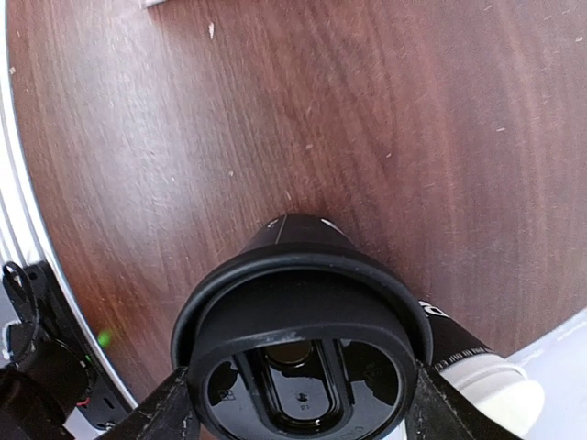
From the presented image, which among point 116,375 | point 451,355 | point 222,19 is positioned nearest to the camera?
point 451,355

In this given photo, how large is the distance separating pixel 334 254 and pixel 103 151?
0.194 metres

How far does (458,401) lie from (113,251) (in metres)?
0.235

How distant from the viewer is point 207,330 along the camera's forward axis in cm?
7.8

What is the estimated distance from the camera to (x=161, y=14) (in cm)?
17.2

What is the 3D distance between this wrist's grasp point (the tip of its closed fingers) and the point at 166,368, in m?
0.204

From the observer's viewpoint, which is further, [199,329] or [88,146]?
[88,146]

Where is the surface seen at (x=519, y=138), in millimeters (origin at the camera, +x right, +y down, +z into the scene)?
(190, -68, 214)

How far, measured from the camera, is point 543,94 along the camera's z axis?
8.13 inches

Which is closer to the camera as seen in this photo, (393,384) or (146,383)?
(393,384)

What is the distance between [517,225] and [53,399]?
0.424 m

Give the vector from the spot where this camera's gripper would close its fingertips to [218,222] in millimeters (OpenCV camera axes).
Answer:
(-57, -52, 119)

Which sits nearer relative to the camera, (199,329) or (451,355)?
(199,329)

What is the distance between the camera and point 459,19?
0.188 meters

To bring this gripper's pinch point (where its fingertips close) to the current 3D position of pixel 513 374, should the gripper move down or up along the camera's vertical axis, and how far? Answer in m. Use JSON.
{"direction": "down", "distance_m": 0.030}

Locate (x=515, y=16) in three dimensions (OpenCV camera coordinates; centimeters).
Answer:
(19.3, -17.9, 18.8)

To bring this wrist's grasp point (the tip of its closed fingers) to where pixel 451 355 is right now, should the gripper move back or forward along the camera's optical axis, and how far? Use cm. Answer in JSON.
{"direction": "forward", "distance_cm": 6.4}

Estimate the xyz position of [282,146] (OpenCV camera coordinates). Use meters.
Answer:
(-0.011, -0.048, 0.202)

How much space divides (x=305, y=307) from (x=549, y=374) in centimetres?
41.9

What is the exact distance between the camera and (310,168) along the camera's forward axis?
0.681 feet

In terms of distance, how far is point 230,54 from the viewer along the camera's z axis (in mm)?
185

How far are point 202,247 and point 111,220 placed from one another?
0.244 ft

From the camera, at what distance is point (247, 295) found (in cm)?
8.2

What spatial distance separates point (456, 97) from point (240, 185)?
0.173m

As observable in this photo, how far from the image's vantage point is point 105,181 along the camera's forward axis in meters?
0.197

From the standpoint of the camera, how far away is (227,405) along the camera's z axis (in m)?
0.080

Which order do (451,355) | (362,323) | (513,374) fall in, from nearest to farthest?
(362,323)
(513,374)
(451,355)
